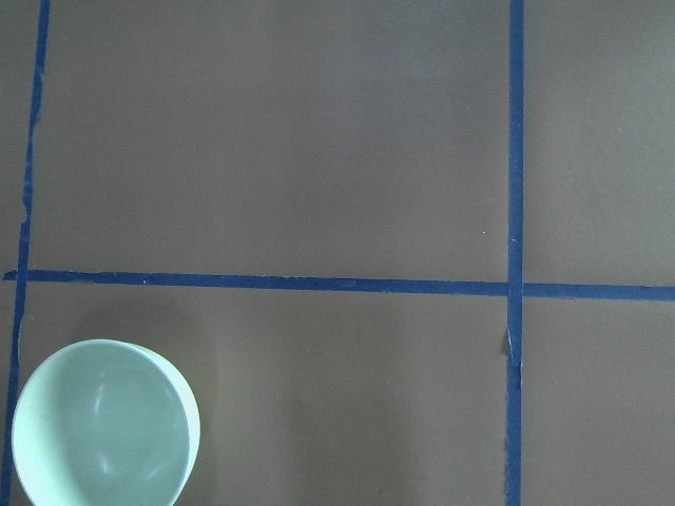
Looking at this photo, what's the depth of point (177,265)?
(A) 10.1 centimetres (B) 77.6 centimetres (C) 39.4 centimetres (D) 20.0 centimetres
C
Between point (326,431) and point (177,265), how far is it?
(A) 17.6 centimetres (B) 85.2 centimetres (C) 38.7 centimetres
A
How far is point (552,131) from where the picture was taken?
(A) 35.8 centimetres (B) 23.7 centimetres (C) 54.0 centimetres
A
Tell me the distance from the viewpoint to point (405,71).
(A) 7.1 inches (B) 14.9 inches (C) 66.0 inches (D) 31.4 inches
B
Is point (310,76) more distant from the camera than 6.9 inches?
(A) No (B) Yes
B
